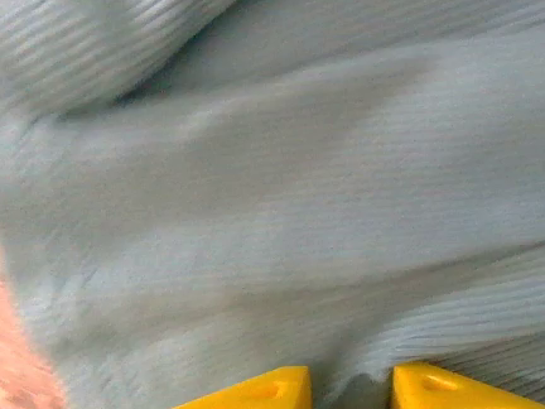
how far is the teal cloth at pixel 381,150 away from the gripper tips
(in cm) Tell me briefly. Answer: Something like 4.5 centimetres.
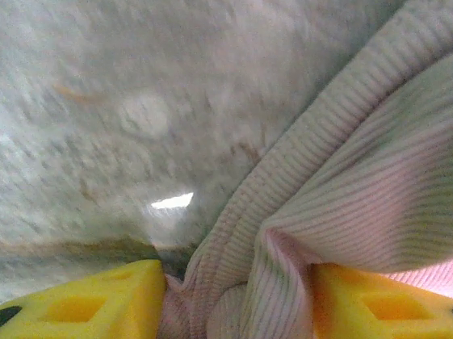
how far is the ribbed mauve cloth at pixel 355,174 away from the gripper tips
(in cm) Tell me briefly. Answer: Something like 4.8 centimetres.
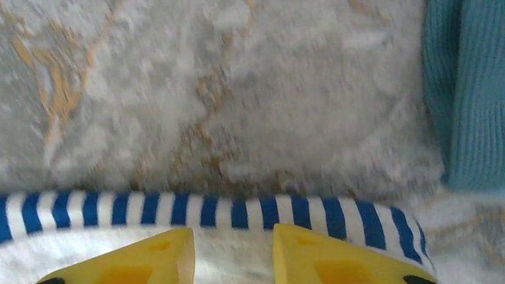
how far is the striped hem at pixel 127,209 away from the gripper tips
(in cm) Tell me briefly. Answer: Something like 3.5 centimetres.
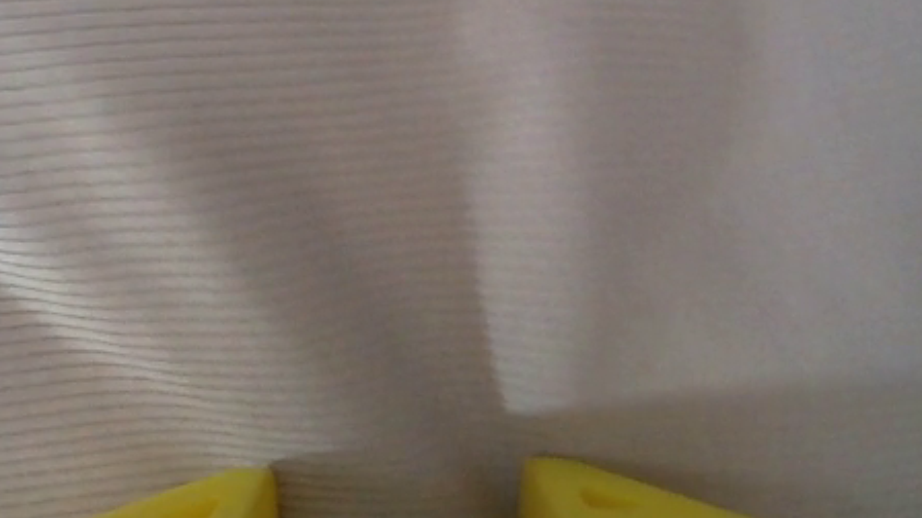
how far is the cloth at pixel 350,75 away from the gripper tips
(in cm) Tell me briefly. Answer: Something like 5.3 centimetres.
